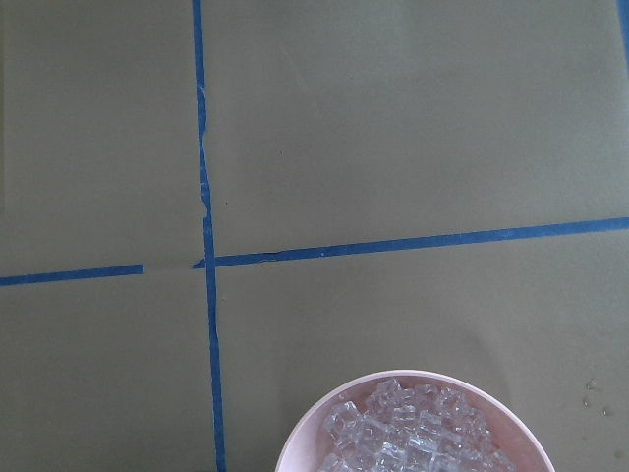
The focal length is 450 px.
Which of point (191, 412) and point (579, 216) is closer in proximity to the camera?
point (579, 216)

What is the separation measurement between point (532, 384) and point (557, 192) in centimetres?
17.1

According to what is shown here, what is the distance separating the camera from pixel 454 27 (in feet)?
1.411

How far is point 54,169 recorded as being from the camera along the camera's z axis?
0.493 meters

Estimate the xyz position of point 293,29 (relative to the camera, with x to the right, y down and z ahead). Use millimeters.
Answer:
(-23, -206, 458)

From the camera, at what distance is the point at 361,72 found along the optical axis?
442 millimetres

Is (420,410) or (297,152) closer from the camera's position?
(420,410)

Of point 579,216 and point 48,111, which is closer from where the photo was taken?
point 579,216

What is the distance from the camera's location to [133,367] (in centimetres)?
46.0

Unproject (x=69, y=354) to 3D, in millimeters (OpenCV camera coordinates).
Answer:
(-257, 125, 474)

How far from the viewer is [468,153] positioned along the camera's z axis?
1.375ft

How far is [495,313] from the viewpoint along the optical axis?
40.4 cm

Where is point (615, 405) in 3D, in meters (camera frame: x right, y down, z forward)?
(0.254, 0.145, 0.382)

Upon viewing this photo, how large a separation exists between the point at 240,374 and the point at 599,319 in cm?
32.7

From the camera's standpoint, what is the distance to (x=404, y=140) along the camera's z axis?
1.412ft

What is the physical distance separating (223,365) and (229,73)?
294 mm

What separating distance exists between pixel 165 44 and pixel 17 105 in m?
0.187

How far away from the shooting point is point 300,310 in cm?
43.5

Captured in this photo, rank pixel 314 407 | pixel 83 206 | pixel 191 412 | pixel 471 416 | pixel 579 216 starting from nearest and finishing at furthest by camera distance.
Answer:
pixel 314 407 < pixel 471 416 < pixel 579 216 < pixel 191 412 < pixel 83 206

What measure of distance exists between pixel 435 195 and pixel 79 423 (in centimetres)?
42.6

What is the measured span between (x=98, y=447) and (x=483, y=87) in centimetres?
51.7

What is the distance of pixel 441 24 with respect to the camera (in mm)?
432

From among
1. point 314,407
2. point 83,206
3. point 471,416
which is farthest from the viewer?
point 83,206
